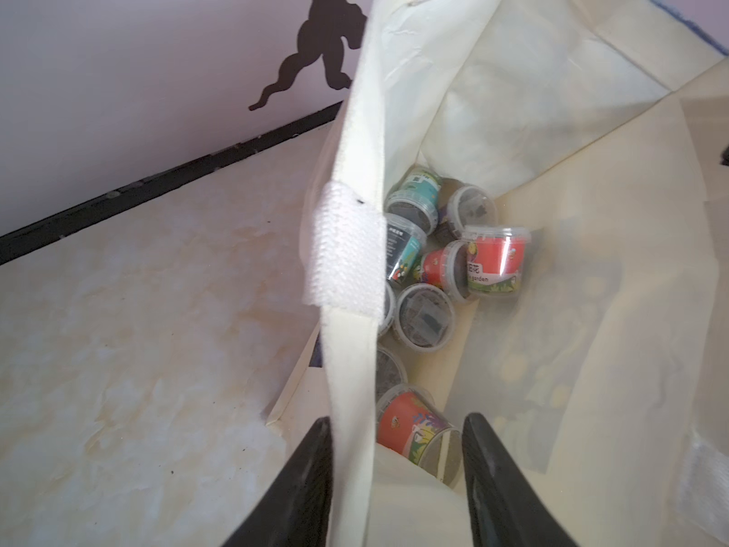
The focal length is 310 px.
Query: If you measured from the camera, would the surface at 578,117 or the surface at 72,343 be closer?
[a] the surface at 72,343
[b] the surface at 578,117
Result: [b] the surface at 578,117
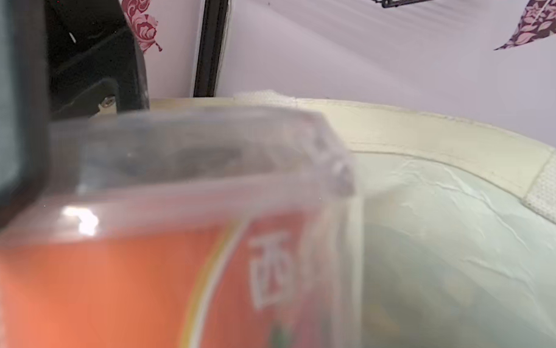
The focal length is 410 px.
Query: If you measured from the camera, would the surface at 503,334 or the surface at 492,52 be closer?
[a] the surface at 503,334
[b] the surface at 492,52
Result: [a] the surface at 503,334
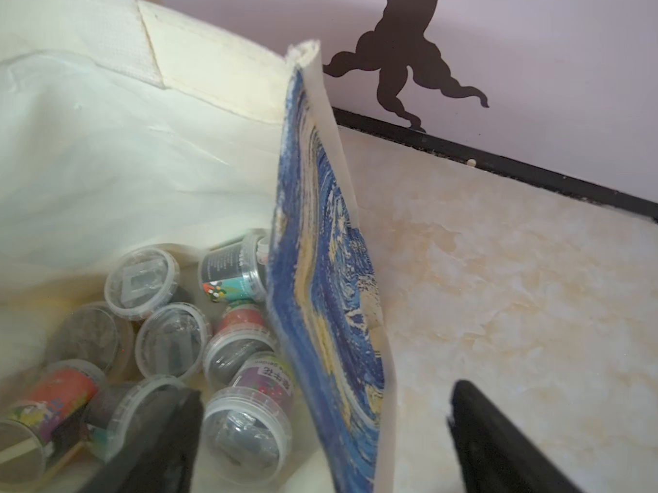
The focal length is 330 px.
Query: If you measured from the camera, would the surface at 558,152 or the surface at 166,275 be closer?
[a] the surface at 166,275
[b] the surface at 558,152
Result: [a] the surface at 166,275
